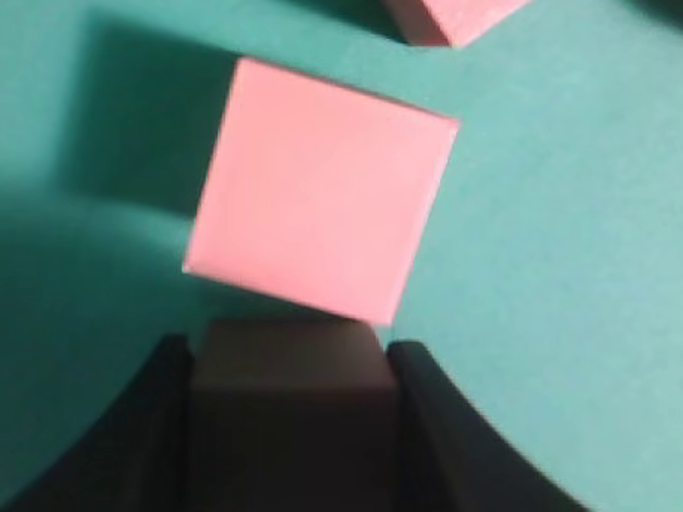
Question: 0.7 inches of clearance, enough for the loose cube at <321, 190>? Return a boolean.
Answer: false

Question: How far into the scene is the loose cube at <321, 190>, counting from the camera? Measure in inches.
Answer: 3.8 inches

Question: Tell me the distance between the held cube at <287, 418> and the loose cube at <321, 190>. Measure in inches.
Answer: 1.2 inches

